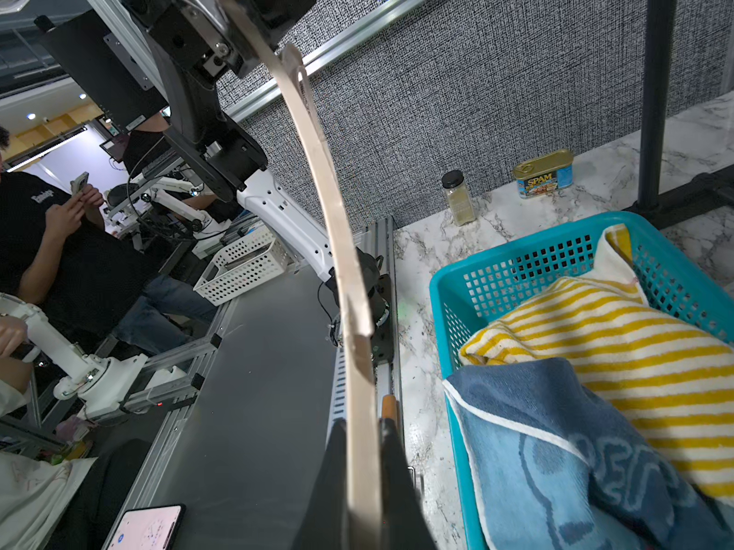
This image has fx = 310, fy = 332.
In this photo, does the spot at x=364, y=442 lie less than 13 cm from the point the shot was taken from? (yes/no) yes
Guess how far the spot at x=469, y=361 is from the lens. 37.0 cm
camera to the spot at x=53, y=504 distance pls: 75.0 cm
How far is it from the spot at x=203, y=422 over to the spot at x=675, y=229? 89.6 cm
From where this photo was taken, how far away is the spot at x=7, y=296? 72.7 cm
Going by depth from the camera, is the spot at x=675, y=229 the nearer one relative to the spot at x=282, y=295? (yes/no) yes
